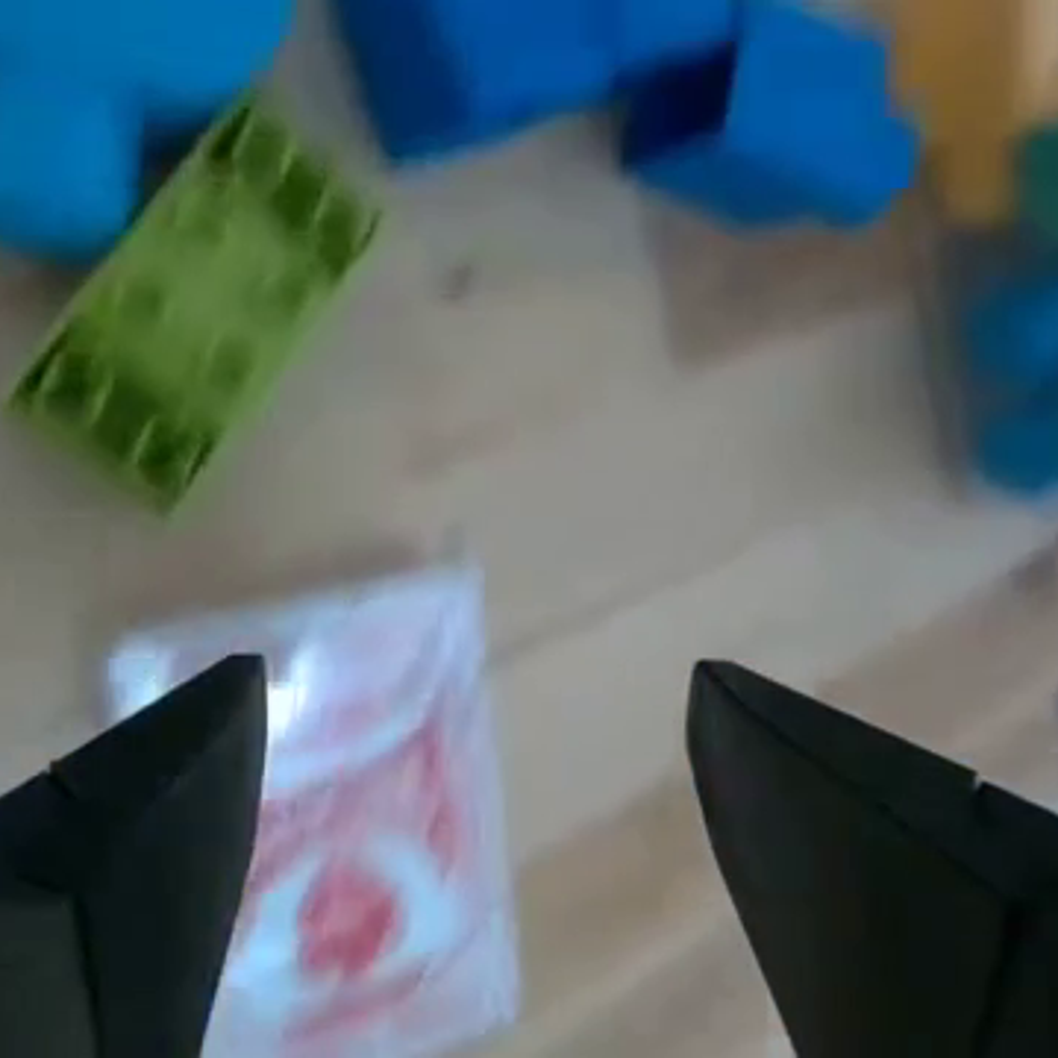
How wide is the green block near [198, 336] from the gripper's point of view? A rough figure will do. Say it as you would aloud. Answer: thirty-two millimetres
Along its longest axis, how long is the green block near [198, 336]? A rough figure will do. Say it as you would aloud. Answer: sixty-three millimetres
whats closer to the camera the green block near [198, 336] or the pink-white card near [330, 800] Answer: the green block
